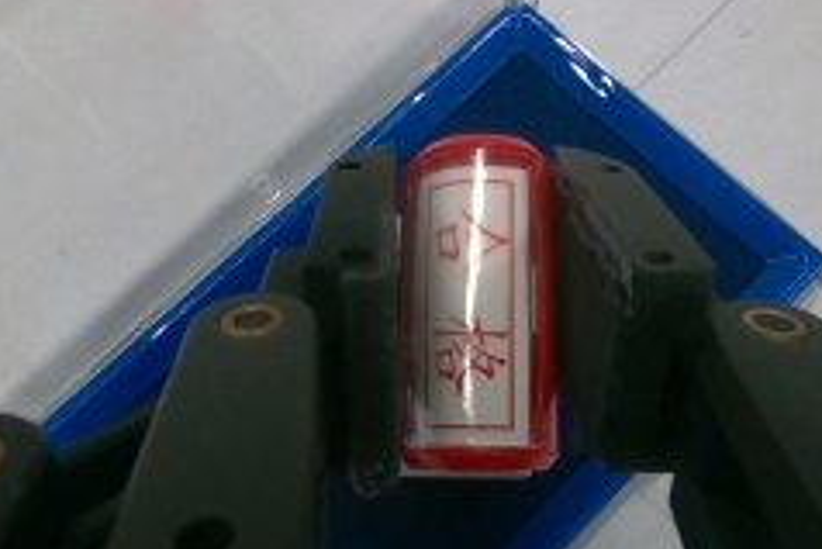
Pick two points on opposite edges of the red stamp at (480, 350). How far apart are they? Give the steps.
True span ≈ 4.8 cm
Endpoints: (480, 136), (480, 474)
Span in the image = 474 - 136 = 338 px
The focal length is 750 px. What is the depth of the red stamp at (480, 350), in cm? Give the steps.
Depth = focal length * true span / span in the image = 750 * 4.8 / 338 = 10.7 cm
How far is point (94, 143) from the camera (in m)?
0.170
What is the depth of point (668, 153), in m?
0.149
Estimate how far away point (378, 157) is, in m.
0.115
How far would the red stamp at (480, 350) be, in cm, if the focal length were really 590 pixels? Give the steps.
Depth = focal length * true span / span in the image = 590 * 4.8 / 338 = 8.4 cm
